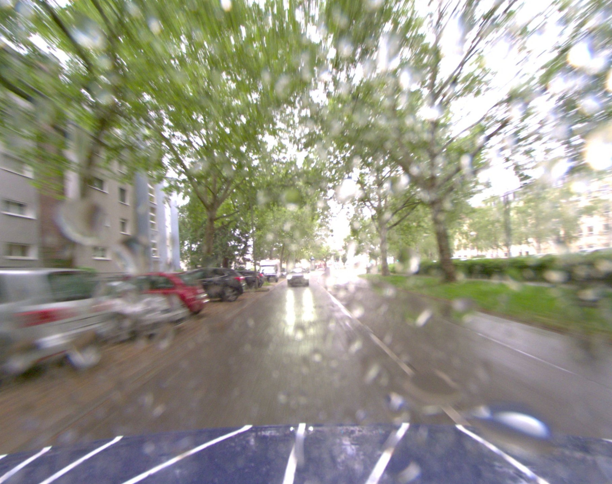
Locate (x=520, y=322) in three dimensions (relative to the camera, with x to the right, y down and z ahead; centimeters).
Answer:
(576, 218, 811)

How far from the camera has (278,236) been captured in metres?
50.3

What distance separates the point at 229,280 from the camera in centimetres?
1427

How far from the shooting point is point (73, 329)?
14.8ft

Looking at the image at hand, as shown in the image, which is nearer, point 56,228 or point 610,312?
point 610,312

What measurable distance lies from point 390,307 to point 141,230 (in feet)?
86.7

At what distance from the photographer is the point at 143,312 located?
650 cm

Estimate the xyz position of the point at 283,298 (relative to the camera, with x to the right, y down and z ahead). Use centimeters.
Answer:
(-121, 309, 1628)

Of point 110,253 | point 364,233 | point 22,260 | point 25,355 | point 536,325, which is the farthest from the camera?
point 364,233

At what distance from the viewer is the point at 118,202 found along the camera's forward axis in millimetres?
26835

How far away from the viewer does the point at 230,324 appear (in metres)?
9.07

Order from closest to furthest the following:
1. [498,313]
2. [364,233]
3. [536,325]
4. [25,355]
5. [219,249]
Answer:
[25,355], [536,325], [498,313], [364,233], [219,249]

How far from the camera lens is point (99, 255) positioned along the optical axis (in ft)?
79.2

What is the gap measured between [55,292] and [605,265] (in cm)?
2012

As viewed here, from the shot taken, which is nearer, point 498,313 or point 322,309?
point 498,313

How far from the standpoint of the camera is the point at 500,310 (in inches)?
377

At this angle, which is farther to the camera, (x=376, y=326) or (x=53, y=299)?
(x=376, y=326)

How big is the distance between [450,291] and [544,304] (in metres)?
5.67

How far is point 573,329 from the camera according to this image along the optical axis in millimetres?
6965

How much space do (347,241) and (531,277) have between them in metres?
51.9

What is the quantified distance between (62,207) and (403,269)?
122ft

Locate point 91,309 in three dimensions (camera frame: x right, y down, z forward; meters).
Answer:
(-3.58, 1.13, 4.99)

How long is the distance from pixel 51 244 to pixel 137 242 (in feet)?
27.6
